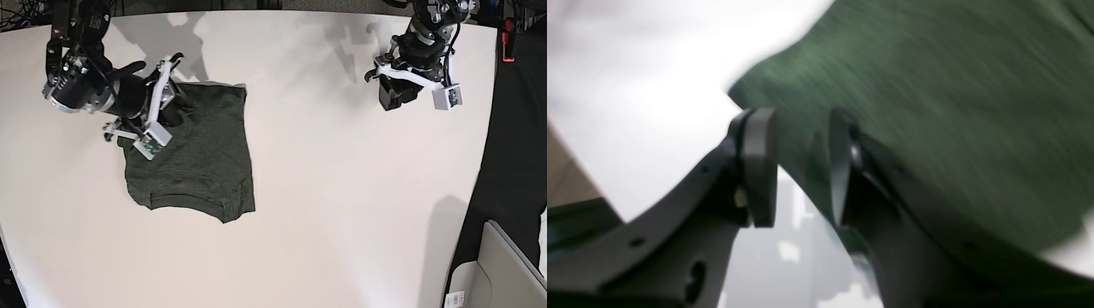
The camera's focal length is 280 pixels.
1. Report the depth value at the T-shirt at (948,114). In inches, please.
8.2 inches
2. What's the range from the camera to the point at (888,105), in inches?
8.3 inches
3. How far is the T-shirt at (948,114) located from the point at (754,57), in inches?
6.1 inches
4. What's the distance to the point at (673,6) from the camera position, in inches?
8.9 inches
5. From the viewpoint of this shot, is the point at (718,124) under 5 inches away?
Nope
